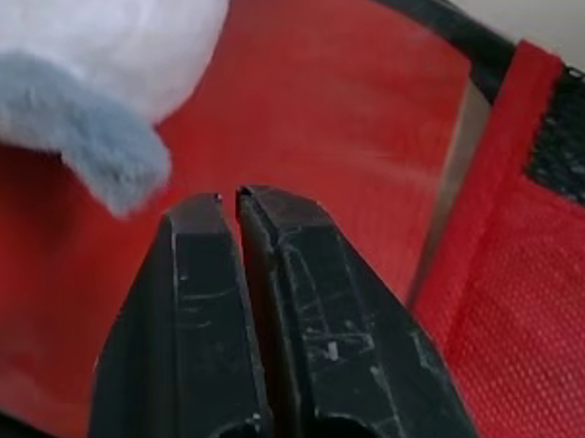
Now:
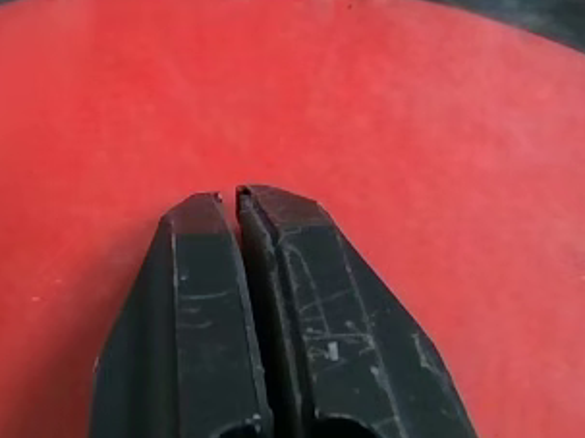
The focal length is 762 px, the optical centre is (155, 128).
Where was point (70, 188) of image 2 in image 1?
hidden
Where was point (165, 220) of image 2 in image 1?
on the gripper
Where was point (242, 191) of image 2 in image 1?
on the gripper
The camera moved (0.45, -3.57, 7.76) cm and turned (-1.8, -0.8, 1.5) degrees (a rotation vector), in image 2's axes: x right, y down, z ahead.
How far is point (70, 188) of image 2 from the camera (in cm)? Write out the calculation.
In image 1: hidden, so can't triangulate
Depth by eye ≈ 11.6 cm
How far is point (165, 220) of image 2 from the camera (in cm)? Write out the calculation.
In image 1: it moves with the camera, so can't triangulate
Depth by eye ≈ 9.1 cm
